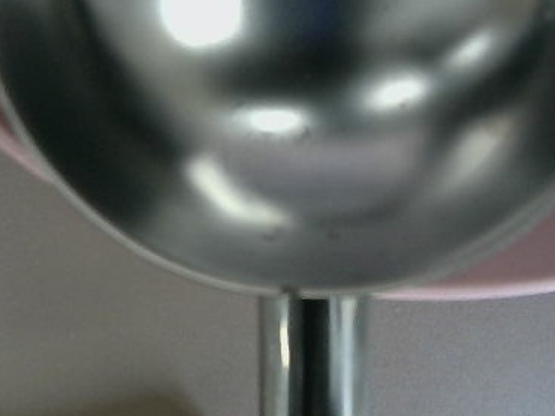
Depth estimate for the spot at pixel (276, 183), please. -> Around 4.0 in.
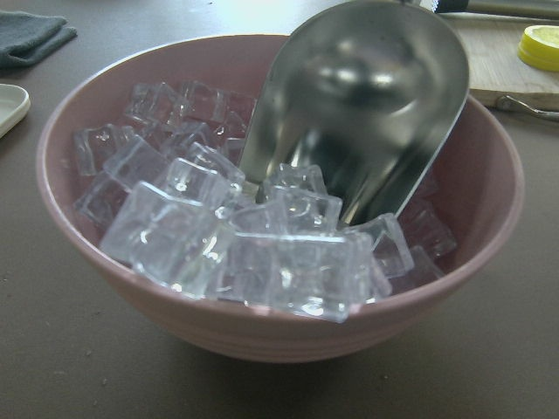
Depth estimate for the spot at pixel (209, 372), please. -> Around 7.9 in.
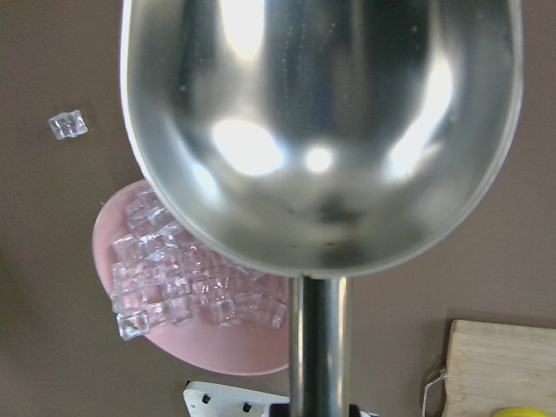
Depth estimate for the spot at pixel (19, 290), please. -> Around 23.1 in.
